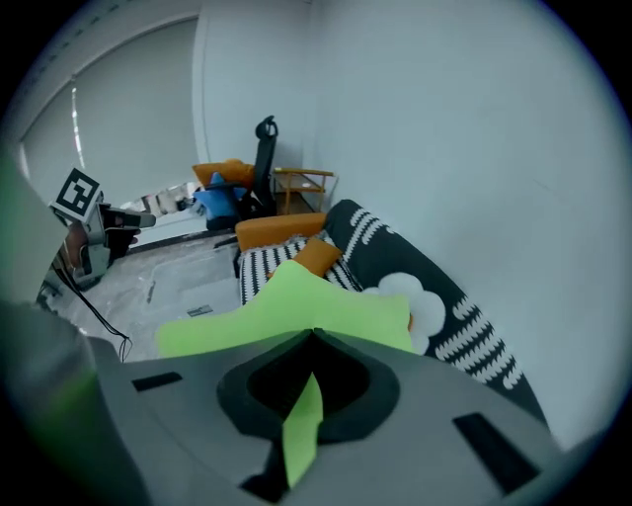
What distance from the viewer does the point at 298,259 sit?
25.17 inches

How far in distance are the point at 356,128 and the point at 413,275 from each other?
2.546 feet

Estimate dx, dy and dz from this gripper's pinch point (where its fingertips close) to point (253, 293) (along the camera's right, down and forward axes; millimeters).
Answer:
(-259, 106, 514)

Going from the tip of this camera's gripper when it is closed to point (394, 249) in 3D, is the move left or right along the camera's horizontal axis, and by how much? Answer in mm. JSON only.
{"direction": "right", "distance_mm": 314}

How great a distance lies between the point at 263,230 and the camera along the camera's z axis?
2.600 feet

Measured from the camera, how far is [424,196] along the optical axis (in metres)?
0.42

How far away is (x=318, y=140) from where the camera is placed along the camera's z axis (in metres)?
1.08

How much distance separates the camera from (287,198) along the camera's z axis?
0.90 metres

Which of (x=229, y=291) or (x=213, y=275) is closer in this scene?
(x=229, y=291)

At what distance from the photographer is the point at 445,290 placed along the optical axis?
35.9 cm

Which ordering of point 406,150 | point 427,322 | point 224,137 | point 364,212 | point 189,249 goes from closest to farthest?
point 427,322 → point 406,150 → point 364,212 → point 224,137 → point 189,249

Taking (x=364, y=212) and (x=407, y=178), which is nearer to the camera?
(x=407, y=178)

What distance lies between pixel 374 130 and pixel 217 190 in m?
0.94

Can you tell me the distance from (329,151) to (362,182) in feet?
1.55

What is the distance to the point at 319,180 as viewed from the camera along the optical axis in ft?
3.79

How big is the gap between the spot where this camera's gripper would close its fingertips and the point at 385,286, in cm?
45.9

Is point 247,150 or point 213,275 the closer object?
point 213,275

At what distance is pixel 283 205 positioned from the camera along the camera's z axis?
4.039 feet

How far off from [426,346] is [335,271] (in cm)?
50.8

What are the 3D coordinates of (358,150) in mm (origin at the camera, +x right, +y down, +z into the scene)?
(237, -559, 677)

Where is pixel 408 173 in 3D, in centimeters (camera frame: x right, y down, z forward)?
(34.9, -30.8, 45.9)

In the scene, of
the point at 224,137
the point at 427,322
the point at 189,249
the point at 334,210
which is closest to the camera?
the point at 427,322

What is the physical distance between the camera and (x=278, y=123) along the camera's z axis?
106.9cm

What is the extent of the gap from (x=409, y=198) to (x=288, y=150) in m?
1.26

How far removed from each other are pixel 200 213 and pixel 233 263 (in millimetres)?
888

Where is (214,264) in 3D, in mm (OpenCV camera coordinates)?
(-801, 62, 1083)

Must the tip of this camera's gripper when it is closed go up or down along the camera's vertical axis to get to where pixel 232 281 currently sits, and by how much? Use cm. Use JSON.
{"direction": "down", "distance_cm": 12.3}
